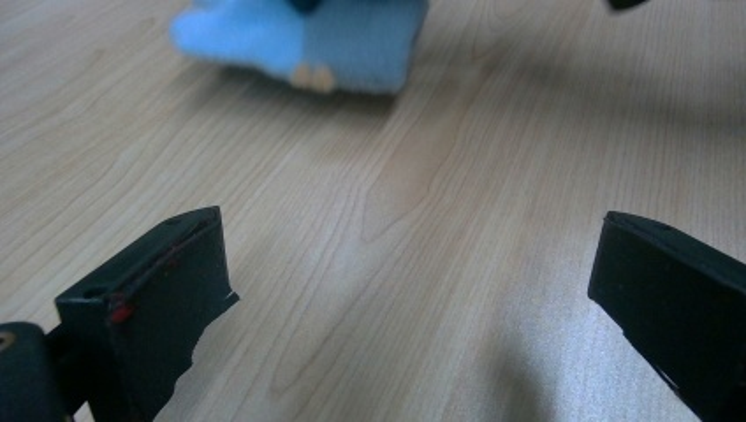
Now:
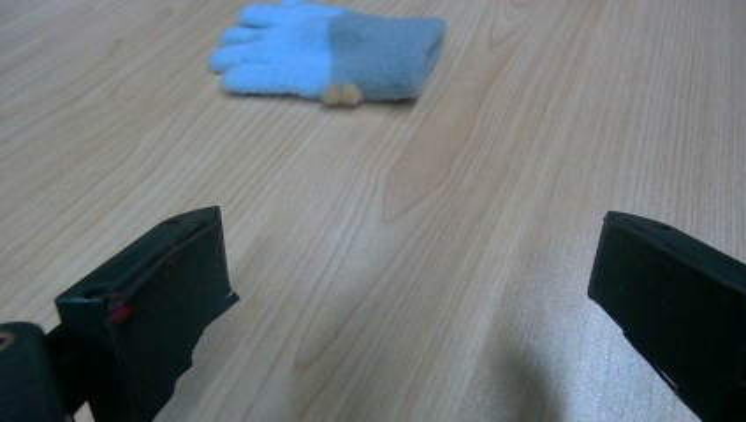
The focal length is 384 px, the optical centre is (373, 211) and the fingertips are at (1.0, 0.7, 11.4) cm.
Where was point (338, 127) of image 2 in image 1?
[318, 144]
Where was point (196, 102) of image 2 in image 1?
[176, 117]
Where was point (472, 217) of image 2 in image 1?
[451, 236]
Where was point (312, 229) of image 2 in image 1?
[290, 249]
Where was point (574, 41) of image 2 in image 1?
[556, 54]
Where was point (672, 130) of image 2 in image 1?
[651, 147]
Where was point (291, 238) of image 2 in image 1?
[269, 258]
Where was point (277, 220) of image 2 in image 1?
[255, 240]
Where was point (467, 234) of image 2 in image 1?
[445, 254]
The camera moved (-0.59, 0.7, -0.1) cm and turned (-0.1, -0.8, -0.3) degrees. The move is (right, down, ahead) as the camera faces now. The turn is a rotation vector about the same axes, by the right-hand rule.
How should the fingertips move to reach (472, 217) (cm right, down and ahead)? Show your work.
Match in image 1: (451, 236)
Lens distortion: small
With the camera's turn undone = (451, 236) rotated by (0.1, 0.8, 0.3) degrees = (456, 236)
Parallax in y = 236 − 217 = 19 px
Pixels from centre = 236 − 211 = 25 px
Depth = (focal length × move down − pixels from centre × move ahead) / parallax = (384 × 0.7 − 25 × (-0.1)) / 19 = (268.8 − (-2.5)) / 19 = 271.3 / 19 = 14.3 cm
Right of the camera = (x − centre x) × depth / focal length = (472 − 373) × 14.3 / 384 = 3.7 cm
Down from the camera = (y − centre y) × depth / focal length = (217 − 211) × 14.3 / 384 = 0.2 cm
Offset = (right, down, depth) − fingertips = (3.7, 0.2, 14.3) − (1.0, 0.7, 11.4) = (2.7, -0.5, 2.9) cm
If I closed now, would that point be between the fingertips? no
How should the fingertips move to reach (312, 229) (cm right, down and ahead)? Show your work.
Match in image 1: (290, 249)
Lens distortion: small
With the camera's turn undone = (290, 249) rotated by (0.1, 0.8, 0.3) degrees = (295, 248)
Parallax in y = 248 − 229 = 19 px
Pixels from centre = 248 − 211 = 37 px
Depth = (focal length × move down − pixels from centre × move ahead) / parallax = (384 × 0.7 − 37 × (-0.1)) / 19 = (268.8 − (-3.7)) / 19 = 272.5 / 19 = 14.3 cm
Right of the camera = (x − centre x) × depth / focal length = (312 − 373) × 14.3 / 384 = -2.3 cm
Down from the camera = (y − centre y) × depth / focal length = (229 − 211) × 14.3 / 384 = 0.7 cm
Offset = (right, down, depth) − fingertips = (-2.3, 0.7, 14.3) − (1.0, 0.7, 11.4) = (-3.3, 0.0, 2.9) cm
If I closed now, would that point be between the fingertips? no
